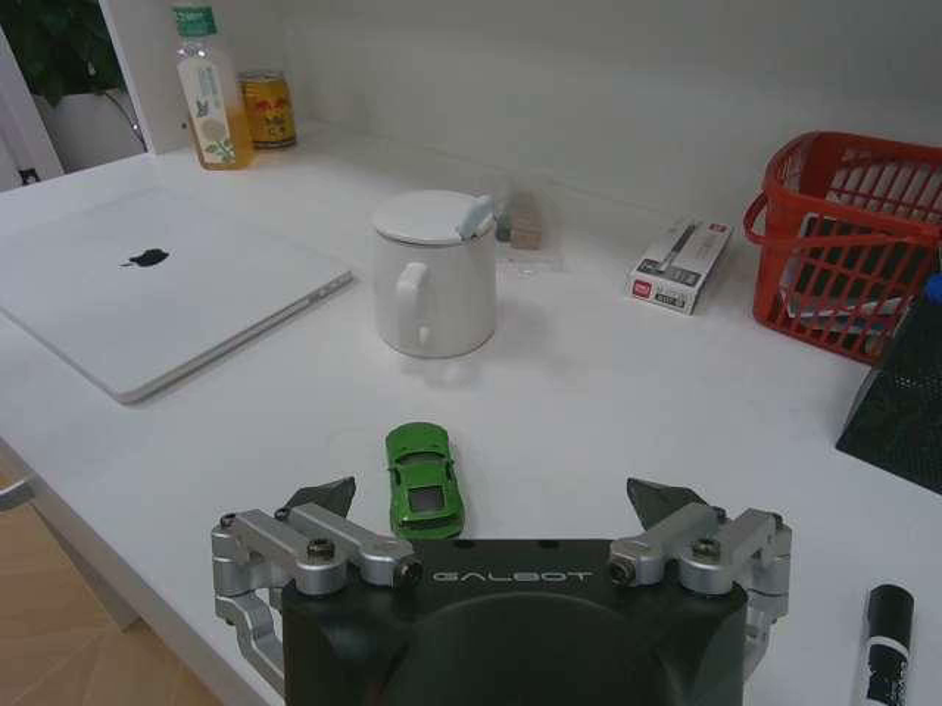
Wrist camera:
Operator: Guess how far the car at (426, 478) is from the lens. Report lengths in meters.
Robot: approximately 0.303 m
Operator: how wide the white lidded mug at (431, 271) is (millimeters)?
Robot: approximately 87 mm
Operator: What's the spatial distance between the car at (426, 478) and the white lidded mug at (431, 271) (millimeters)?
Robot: approximately 140 mm
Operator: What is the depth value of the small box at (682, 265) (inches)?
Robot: approximately 19.4 in
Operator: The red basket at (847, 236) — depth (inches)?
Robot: approximately 14.4 in
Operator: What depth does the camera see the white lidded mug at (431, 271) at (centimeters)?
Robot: approximately 37.6 cm
